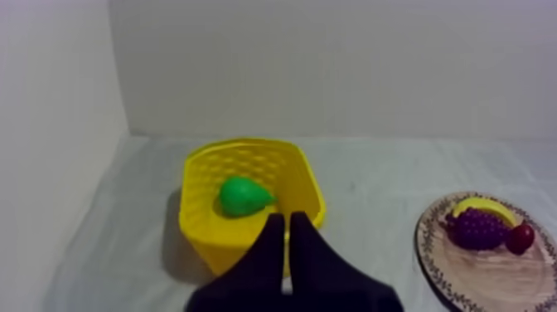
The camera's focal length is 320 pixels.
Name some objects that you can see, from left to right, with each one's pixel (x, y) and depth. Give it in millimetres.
- green toy pear: [239, 196], 532 mm
- yellow plastic basket: [281, 167], 569 mm
- purple toy grapes: [474, 229], 465 mm
- yellow toy banana: [486, 205], 526 mm
- round patterned plate: [498, 280], 415 mm
- red toy fruit: [521, 237], 442 mm

